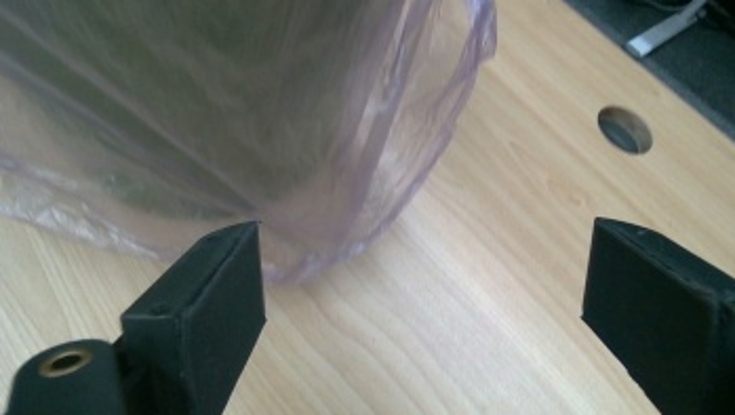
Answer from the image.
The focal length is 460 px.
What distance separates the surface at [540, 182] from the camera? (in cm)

32.1

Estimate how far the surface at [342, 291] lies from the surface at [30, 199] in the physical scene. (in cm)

17.1

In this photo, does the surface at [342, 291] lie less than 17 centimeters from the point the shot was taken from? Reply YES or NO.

NO

